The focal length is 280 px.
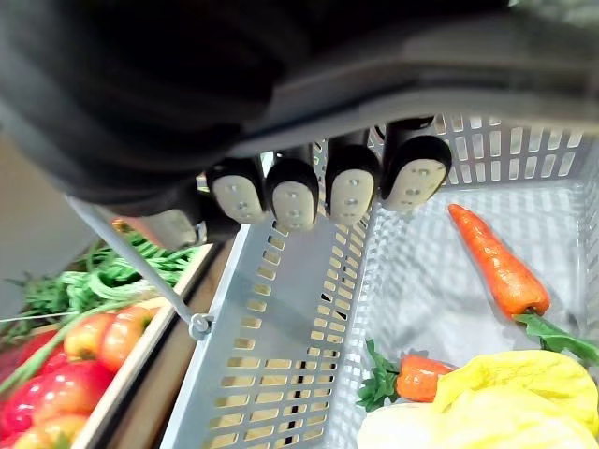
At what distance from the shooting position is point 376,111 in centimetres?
6.2

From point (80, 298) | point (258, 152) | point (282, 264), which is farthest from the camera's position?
point (80, 298)

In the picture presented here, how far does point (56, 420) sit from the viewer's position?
314 mm

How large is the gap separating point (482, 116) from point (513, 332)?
0.857 feet

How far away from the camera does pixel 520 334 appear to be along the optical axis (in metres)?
0.242

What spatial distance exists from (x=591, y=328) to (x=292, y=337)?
0.226 metres

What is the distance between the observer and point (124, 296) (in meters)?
0.512

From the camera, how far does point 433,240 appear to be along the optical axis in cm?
31.9

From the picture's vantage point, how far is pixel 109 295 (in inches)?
21.02

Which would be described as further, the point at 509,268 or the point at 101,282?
the point at 101,282

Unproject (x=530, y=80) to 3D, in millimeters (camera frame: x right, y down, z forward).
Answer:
(49, -32, 57)

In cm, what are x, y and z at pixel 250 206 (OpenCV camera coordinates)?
(-1.3, -0.9, 9.0)

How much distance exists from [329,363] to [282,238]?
132mm

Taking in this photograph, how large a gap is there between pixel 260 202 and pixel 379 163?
3.8cm

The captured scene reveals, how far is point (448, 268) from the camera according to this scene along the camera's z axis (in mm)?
303

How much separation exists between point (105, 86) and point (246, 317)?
6.67 inches

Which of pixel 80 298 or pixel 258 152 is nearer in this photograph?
pixel 258 152

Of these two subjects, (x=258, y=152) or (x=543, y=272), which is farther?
(x=543, y=272)

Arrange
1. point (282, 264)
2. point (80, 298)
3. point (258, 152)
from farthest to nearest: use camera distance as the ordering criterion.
point (80, 298) > point (282, 264) > point (258, 152)

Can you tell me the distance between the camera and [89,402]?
33.1 cm

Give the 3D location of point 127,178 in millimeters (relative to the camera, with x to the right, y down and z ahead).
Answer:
(-33, -12, 57)

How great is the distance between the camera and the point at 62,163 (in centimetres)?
5.2

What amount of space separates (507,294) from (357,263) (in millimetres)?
139
